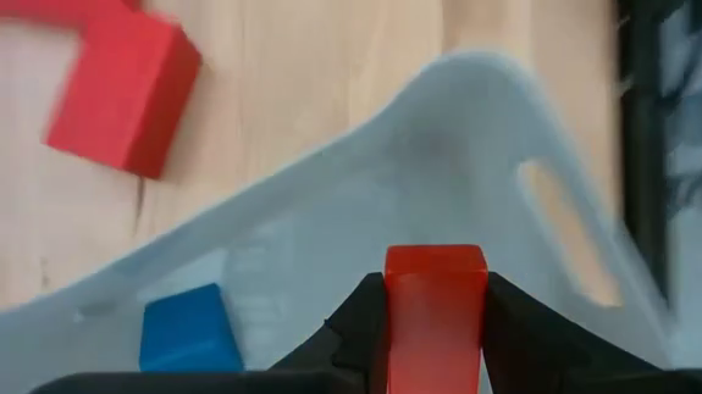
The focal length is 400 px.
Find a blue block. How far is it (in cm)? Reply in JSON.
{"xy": [188, 343], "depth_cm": 15.5}
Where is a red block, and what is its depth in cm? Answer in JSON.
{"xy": [134, 73], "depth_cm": 15.8}
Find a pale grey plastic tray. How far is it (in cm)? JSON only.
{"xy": [410, 182], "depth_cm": 20.6}
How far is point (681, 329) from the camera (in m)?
0.235
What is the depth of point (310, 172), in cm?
19.7
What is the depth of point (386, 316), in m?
0.083
